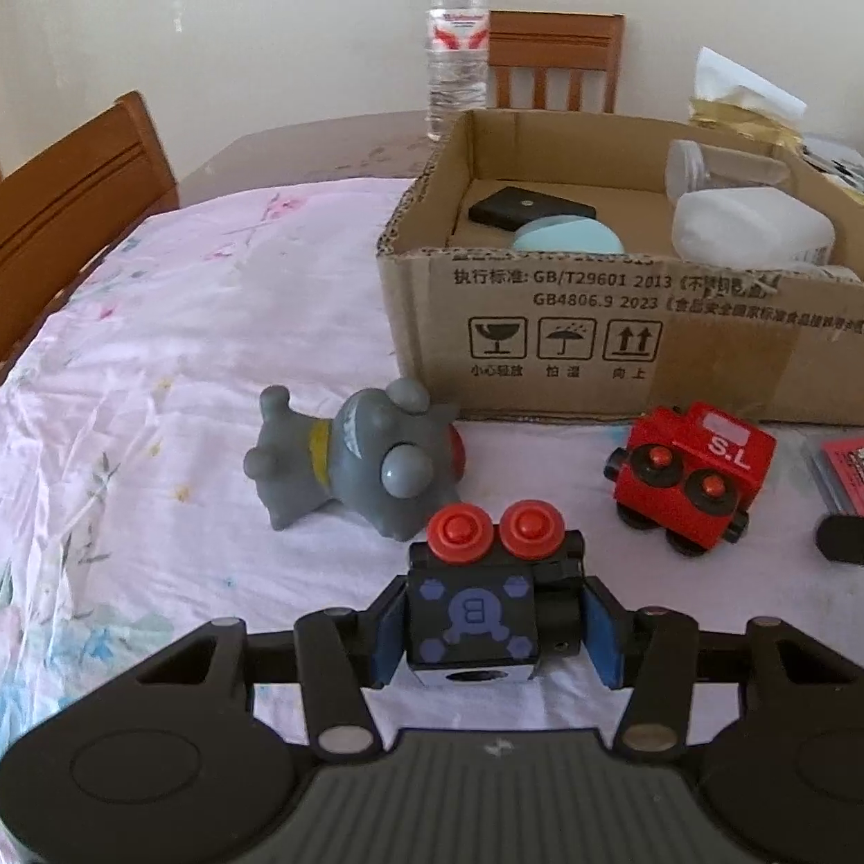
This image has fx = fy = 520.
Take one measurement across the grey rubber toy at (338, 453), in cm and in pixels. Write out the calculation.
Actual span ~ 7.0 cm
Edges: (254, 446), (462, 465)
Span in the image = sqrt((462 - 254)**2 + (465 - 446)**2) = 209 px
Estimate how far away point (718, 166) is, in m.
0.29
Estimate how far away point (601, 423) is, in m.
0.21
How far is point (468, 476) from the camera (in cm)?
19.3
